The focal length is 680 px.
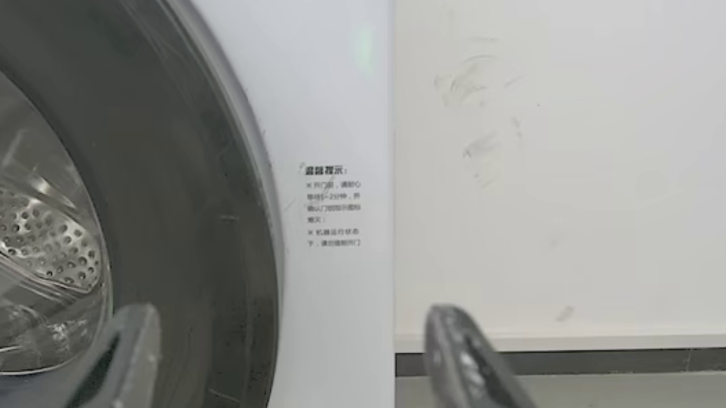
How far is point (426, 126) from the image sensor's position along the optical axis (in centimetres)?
97.6

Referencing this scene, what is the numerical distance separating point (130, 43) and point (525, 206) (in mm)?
780

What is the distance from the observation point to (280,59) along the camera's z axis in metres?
0.35

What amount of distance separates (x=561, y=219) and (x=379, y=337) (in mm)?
661

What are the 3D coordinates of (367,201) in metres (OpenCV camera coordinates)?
(0.001, -0.001, 0.374)

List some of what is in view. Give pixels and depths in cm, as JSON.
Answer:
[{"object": "baseboard", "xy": [615, 357], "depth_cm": 107.7}]

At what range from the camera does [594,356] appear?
107.9 centimetres

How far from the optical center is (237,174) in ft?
1.02

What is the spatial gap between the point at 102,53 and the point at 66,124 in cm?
4.9

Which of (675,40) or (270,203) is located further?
(675,40)

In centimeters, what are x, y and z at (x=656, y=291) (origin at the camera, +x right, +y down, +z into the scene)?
(42.1, 12.8, 103.1)

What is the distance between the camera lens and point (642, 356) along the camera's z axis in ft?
3.53

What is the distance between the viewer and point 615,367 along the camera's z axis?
42.73 inches

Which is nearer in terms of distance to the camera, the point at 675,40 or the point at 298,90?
the point at 298,90

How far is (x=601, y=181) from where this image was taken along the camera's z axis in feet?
3.22

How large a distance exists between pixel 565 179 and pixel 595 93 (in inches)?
4.68

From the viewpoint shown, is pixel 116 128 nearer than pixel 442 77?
Yes

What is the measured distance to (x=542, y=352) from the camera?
107.9 cm
